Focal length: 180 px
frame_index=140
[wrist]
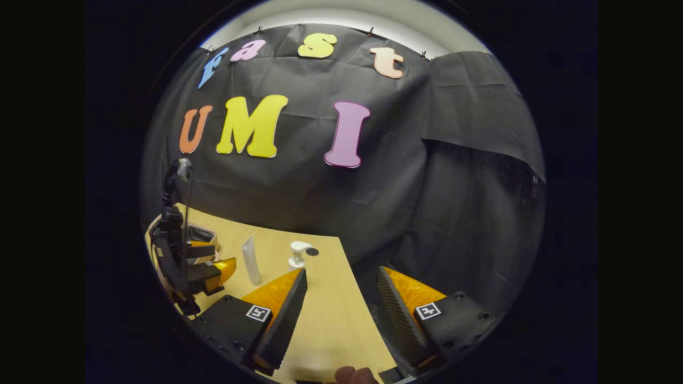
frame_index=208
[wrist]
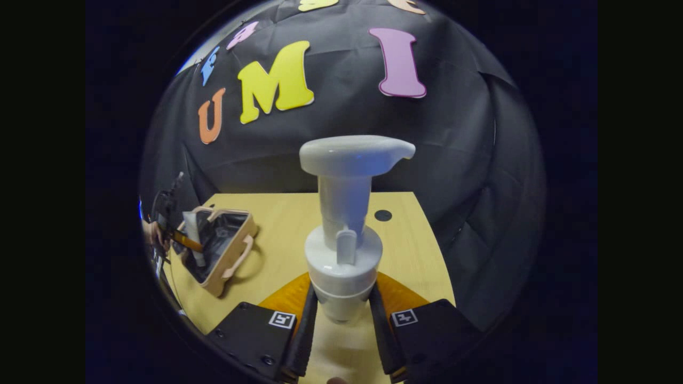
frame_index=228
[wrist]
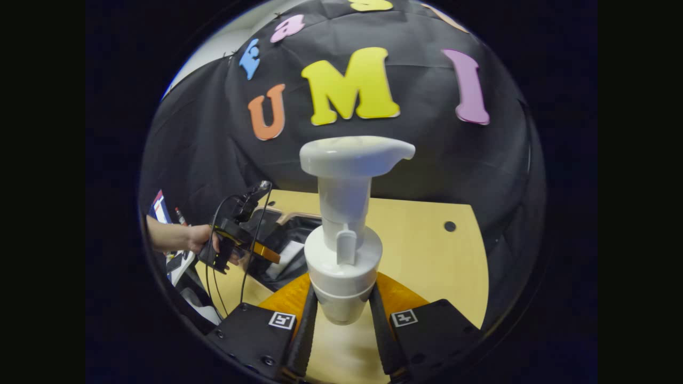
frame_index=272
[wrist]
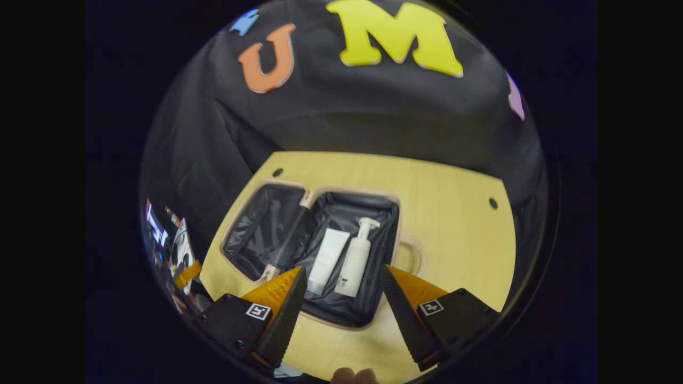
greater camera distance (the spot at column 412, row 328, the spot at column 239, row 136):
The spot at column 239, row 136.
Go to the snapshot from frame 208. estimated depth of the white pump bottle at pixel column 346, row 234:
0.08 m.
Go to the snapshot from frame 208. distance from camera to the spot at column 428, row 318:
0.06 m.
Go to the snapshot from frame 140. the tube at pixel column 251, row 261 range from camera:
0.42 m.
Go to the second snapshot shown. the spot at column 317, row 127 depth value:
0.56 m.
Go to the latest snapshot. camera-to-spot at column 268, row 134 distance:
0.64 m.
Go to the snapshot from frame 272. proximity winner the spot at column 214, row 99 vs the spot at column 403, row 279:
The spot at column 403, row 279.
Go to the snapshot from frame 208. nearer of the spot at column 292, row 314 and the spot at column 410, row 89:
The spot at column 292, row 314.
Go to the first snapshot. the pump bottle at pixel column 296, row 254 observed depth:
0.43 m.
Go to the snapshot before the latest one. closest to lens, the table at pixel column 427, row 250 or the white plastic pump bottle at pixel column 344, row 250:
The white plastic pump bottle.
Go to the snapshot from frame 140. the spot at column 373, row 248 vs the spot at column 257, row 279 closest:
The spot at column 257, row 279.
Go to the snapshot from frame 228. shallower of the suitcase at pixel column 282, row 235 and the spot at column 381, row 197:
The suitcase at pixel column 282, row 235.
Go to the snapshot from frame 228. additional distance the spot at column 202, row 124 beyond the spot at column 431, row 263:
0.21 m.
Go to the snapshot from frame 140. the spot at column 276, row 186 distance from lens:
0.77 m.
